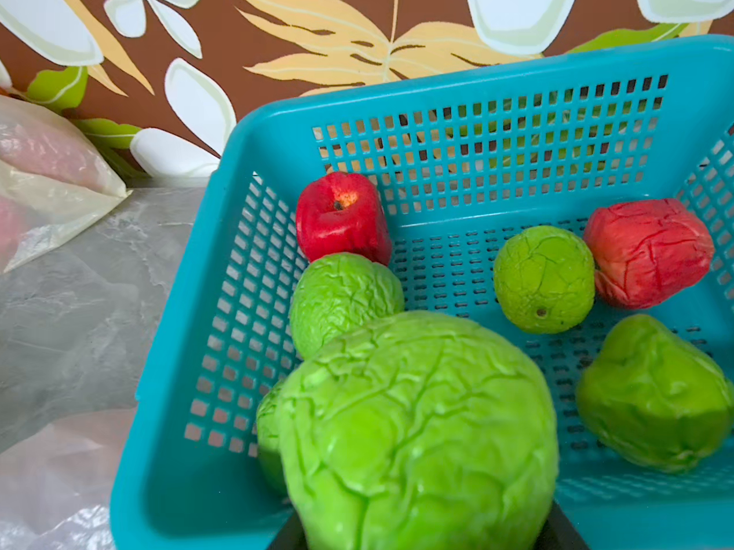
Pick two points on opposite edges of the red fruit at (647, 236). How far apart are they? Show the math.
True size ≈ 6.0 cm
Endpoints: (639, 201), (663, 300)
Size in pixels = sqrt((663 - 639)^2 + (300 - 201)^2) = 102 px
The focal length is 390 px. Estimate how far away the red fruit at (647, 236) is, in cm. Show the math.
Depth = focal length * true size / size in pixels = 390 * 6.0 / 102 = 22.9 cm
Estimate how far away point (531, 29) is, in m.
0.291
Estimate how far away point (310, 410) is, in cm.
7.7
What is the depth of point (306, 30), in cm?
31.1
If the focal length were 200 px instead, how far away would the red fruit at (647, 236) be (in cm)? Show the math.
Depth = focal length * true size / size in pixels = 200 * 6.0 / 102 = 11.8 cm
